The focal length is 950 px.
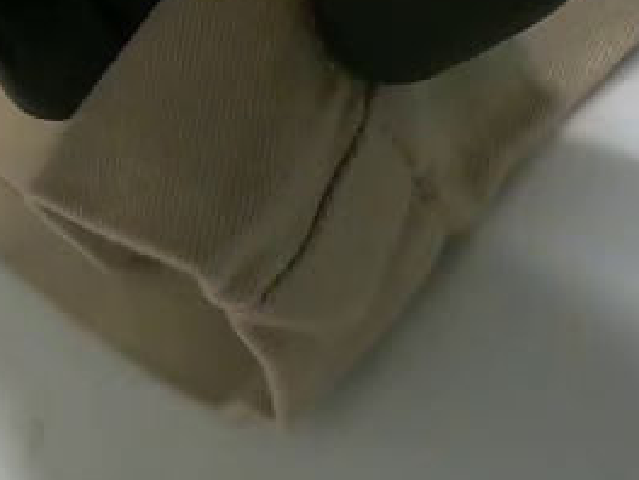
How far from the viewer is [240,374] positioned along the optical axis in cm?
13.4

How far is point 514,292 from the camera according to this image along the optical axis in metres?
0.128

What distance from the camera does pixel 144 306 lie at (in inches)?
5.78

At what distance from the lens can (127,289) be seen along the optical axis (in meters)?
0.150

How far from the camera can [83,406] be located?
0.139 meters

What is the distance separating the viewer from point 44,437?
0.137 m

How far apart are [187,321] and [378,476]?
0.127ft

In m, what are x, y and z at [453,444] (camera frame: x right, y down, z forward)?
(0.015, 0.024, 0.118)

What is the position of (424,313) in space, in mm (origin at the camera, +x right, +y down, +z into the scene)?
(13, 9, 131)

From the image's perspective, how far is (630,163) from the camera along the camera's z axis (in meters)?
0.137

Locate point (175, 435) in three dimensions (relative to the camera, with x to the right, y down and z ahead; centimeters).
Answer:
(-2.0, 2.6, 13.1)

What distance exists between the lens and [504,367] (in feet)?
0.402

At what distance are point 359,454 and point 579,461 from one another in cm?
2.5

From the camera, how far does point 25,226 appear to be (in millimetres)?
169
